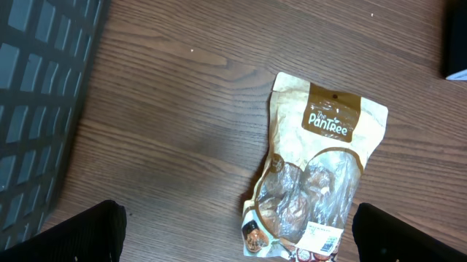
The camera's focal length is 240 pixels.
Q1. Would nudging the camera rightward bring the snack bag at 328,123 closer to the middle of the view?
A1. Yes.

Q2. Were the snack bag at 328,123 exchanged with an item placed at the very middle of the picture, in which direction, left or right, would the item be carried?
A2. Right.

